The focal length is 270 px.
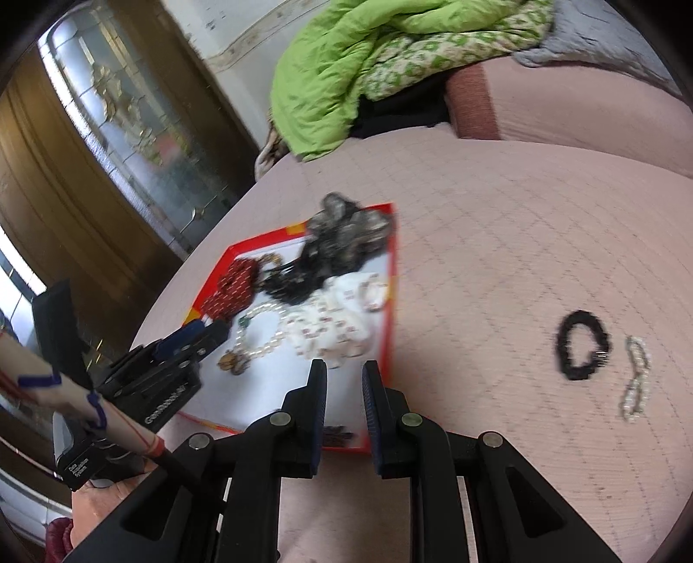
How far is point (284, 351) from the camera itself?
0.241 meters

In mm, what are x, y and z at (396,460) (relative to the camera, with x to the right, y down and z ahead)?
(16, 47, 66)

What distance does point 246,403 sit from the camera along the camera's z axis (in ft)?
0.726

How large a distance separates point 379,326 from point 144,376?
0.177 metres

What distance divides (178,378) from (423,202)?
1.088 feet

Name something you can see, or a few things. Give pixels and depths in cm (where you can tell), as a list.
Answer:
- black hair tie (583, 347)
- thin beaded bracelet (635, 381)
- small dark clip (338, 433): 17.7 cm

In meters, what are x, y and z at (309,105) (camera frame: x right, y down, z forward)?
(-0.077, -0.456, 0.505)

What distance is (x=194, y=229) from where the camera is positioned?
883 mm

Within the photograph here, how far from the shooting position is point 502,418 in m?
0.141

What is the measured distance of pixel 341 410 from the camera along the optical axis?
187 mm

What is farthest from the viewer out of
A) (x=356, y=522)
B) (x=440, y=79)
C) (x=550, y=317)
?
(x=440, y=79)

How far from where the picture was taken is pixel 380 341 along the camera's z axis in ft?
0.684

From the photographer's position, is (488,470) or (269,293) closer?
(488,470)

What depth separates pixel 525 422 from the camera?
0.430ft

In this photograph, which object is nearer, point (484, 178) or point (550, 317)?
point (550, 317)

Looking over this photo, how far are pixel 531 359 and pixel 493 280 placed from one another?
3.24 inches

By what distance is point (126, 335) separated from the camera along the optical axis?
0.697 m

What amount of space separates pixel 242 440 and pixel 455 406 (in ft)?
0.484
